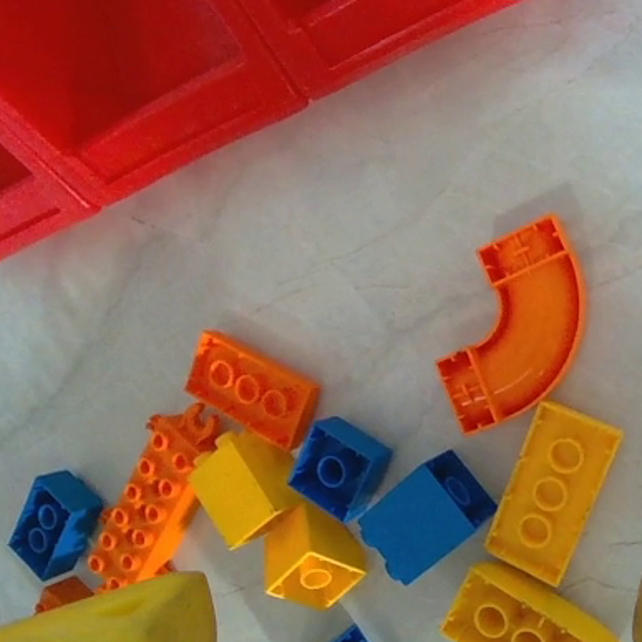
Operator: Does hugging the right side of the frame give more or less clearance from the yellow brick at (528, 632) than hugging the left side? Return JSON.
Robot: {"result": "less"}
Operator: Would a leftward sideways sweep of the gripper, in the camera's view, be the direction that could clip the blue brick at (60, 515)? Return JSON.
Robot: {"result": "yes"}
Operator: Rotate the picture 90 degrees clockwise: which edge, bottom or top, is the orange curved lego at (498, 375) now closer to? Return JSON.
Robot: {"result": "bottom"}
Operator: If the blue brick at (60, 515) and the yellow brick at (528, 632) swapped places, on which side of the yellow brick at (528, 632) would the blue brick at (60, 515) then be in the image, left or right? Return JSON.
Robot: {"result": "right"}
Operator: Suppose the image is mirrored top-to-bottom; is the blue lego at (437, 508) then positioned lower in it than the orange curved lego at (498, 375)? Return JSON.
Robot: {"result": "no"}
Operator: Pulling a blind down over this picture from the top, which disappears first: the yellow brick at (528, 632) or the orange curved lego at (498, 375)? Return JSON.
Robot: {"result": "the orange curved lego"}
